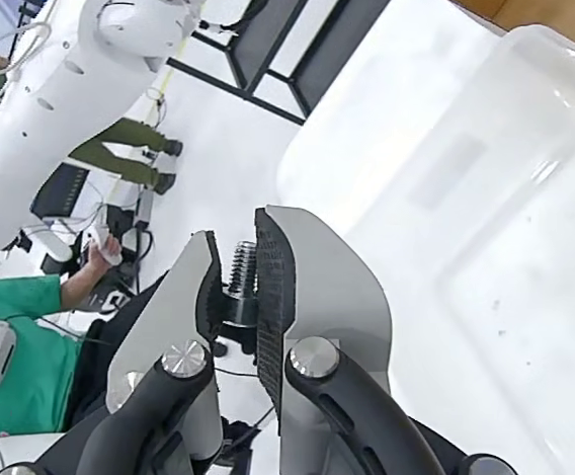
Query: How far do you reckon the point at (x=176, y=314) is from the tray located at (x=562, y=57)?
Result: 35.1 centimetres
Query: What's the distance from my viewpoint to the tray located at (x=562, y=57)?
Result: It's roughly 33.6 centimetres from the lens.
Query: Tell me the distance from the viewpoint to the point at (x=368, y=446).
Result: Approximately 7.1 centimetres.
Query: Please report the distance between the lens and the point at (x=417, y=196).
Result: 44.5 centimetres.
Query: In three-dimensional space, how far apart are the point at (x=376, y=67) and the point at (x=566, y=272)?
Result: ~31.6 centimetres
Query: Please report the distance between the lens and the point at (x=566, y=272).
Result: It's roughly 31.7 centimetres from the lens.
Query: Which sits further from the lens, the point at (x=176, y=314) or the point at (x=376, y=67)?
Result: The point at (x=376, y=67) is the more distant one.
